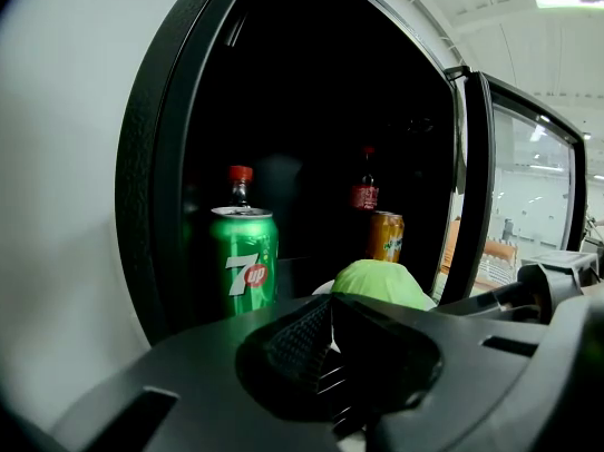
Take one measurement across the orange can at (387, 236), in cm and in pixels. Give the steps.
Real span ≈ 5.6 cm
Endpoints: (369, 234), (402, 239)
Apparent span = √((402 − 369)² + (239 − 234)²) = 33 px
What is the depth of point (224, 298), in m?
0.111
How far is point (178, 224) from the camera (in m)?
0.064
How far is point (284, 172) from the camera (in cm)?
31.9
